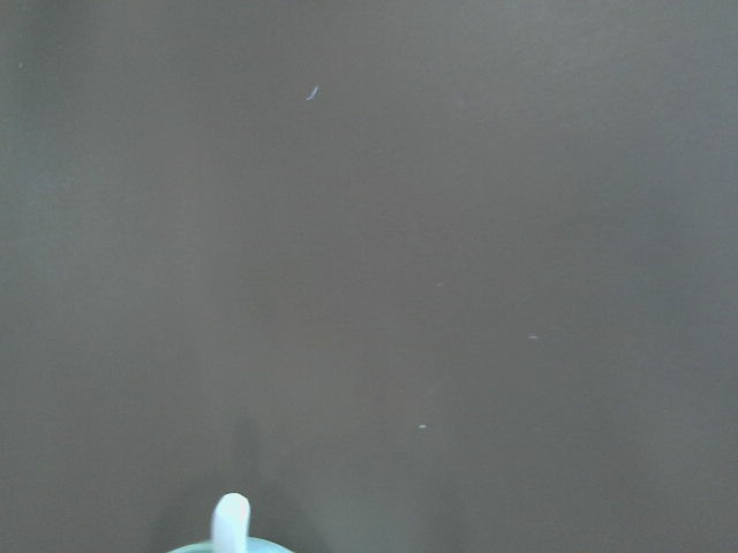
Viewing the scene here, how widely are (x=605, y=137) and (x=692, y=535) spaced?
0.200m

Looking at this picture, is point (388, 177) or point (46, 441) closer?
point (388, 177)

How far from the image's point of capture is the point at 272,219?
33.7 cm

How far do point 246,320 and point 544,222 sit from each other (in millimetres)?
189

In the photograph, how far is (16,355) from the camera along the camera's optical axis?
0.402m

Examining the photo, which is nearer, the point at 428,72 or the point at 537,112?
the point at 537,112

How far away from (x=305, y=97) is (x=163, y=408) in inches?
8.80

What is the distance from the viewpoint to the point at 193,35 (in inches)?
14.45

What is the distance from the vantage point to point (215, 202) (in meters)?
0.352

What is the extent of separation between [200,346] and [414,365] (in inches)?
5.69

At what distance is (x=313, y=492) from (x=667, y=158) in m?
0.267

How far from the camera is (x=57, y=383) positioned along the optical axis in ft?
1.268

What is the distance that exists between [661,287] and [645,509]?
0.109m

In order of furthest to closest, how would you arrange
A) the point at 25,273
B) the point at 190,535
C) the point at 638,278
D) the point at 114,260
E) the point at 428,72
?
the point at 25,273 → the point at 114,260 → the point at 190,535 → the point at 428,72 → the point at 638,278

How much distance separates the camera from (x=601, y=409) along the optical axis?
26.8cm

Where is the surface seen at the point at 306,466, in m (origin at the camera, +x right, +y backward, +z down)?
(-0.038, -0.318, 0.114)

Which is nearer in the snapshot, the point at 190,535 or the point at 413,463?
the point at 413,463

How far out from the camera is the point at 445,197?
301 millimetres

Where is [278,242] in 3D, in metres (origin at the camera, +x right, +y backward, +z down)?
(-0.058, -0.334, -0.020)

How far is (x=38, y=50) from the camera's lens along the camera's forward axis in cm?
41.6

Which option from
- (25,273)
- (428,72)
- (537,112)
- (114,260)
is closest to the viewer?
(537,112)

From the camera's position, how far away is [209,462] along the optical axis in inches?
13.39

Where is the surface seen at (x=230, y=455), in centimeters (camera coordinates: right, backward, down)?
(-8.8, -33.5, 11.4)
